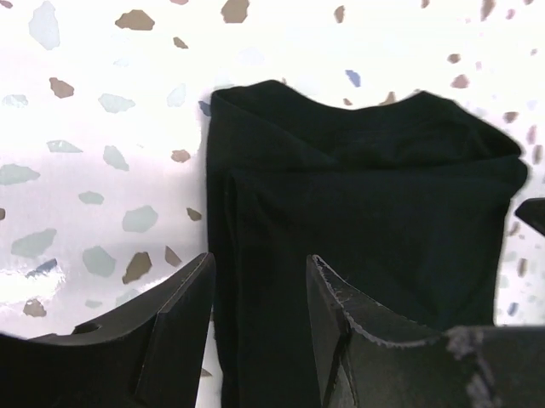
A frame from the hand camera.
Distance from camera to the spot at (266,278): does it exceed 500 mm? Reply YES or NO.
NO.
Say which is more distant from the camera: the spot at (198,266) or the spot at (112,222).
The spot at (112,222).
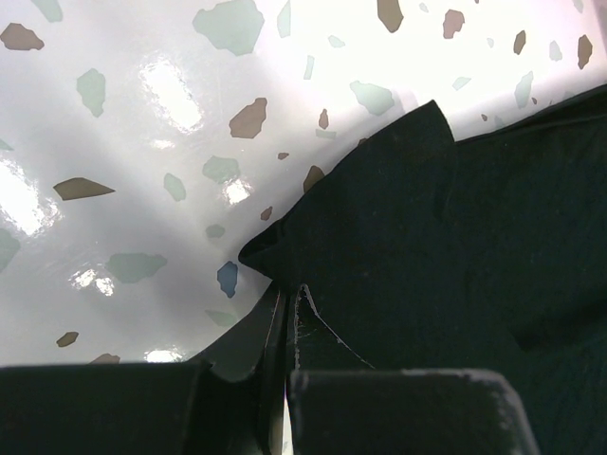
Distance from camera to the spot at (201,437): does it exceed 100 mm? Reply YES or NO.
NO.
Say which is more distant from the camera: the spot at (30,230) or the spot at (398,245).
The spot at (398,245).
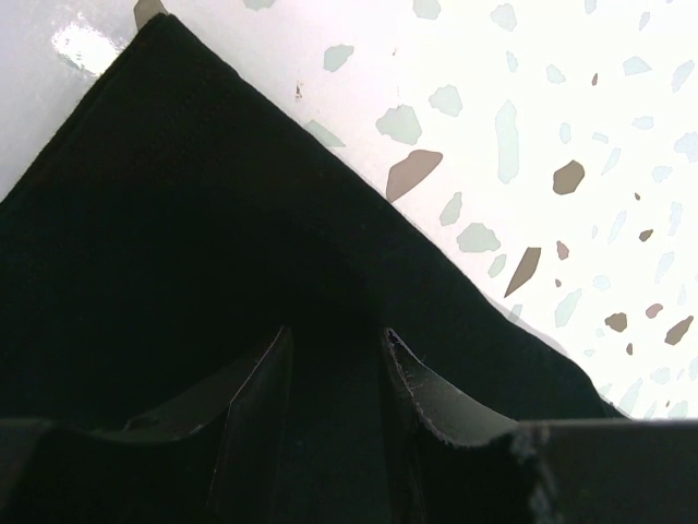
Distance from camera to the spot at (474,112): does it exceed 300 mm? Reply YES or NO.
NO.
Say which is more distant from the camera: the spot at (87,264) or the spot at (388,280).
The spot at (388,280).
